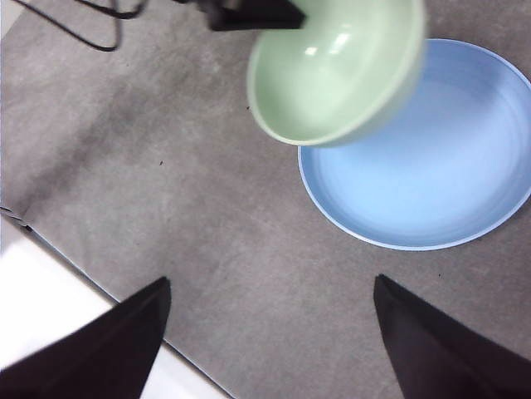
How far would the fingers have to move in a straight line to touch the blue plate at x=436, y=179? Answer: approx. 253mm
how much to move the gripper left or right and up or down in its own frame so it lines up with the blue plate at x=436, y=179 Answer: right 142mm, down 31mm
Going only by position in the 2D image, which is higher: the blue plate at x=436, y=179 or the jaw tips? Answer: the blue plate at x=436, y=179
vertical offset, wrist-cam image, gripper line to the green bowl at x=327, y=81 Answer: up 50mm
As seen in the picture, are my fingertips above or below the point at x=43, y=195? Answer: below
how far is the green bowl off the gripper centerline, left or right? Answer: right 47mm
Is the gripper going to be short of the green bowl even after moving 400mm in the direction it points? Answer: no
